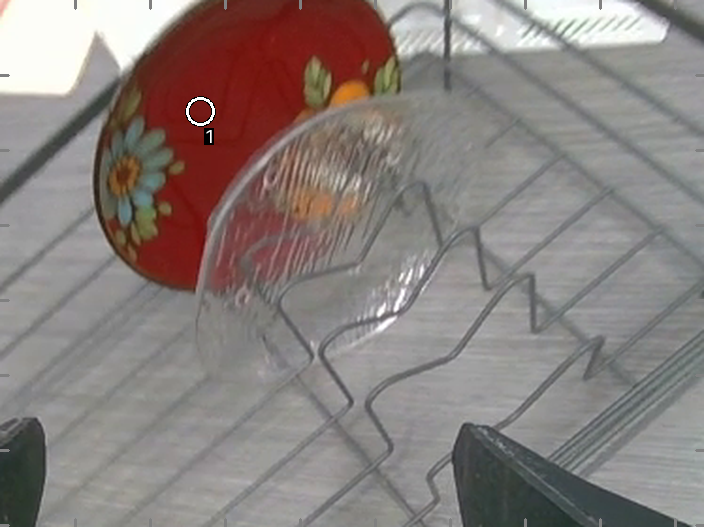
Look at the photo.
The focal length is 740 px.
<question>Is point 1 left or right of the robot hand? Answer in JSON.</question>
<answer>{"result": "left"}</answer>
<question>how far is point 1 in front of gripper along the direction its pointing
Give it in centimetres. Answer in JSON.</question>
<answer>{"result_cm": 20.3}</answer>
